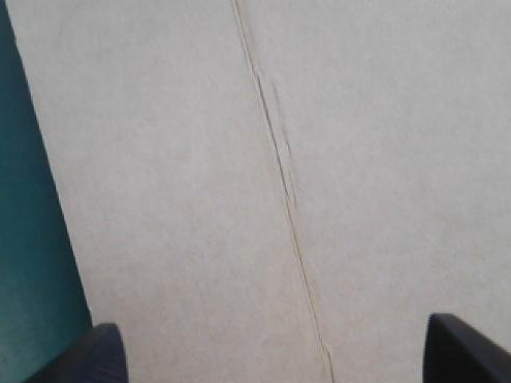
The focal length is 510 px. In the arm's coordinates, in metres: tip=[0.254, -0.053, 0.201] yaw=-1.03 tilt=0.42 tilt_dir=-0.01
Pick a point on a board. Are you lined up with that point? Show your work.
Board: at (171, 206)
Where the gripper would land: (214, 286)
Error right in the picture ≈ -0.019 m
Error up in the picture ≈ 0.039 m
Picture right, in the arm's axes = (cos(yaw), sin(yaw)) = (cos(-1.03), sin(-1.03)) = (0.515, -0.857)
Picture up, in the arm's axes = (-sin(yaw), cos(yaw)) = (0.857, 0.515)
Move = error right × picture right + error up × picture up = -0.019 × (0.515, -0.857) + 0.039 × (0.857, 0.515) = (0.024, 0.036) m
New position = tip + move = (0.254, -0.053) + (0.024, 0.036) = (0.278, -0.017) m
Length of the move = √(0.024² + 0.036²) = 0.043 m
Lined up (within 0.02 m)? 0.043 ≥ 0.02, so no
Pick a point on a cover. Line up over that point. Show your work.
Cover: at (166, 227)
Where the gripper would land: (214, 286)
Error right in the picture ≈ -0.022 m
Error up in the picture ≈ 0.030 m
Picture right, in the arm's axes = (cos(yaw), sin(yaw)) = (cos(-1.03), sin(-1.03)) = (0.515, -0.857)
Picture up, in the arm's axes = (-sin(yaw), cos(yaw)) = (0.857, 0.515)
Move = error right × picture right + error up × picture up = -0.022 × (0.515, -0.857) + 0.030 × (0.857, 0.515) = (0.014, 0.034) m
New position = tip + move = (0.254, -0.053) + (0.014, 0.034) = (0.268, -0.019) m
Length of the move = √(0.014² + 0.034²) = 0.037 m
Lined up to begin with (within 0.02 m)? 0.037 ≥ 0.02, so no
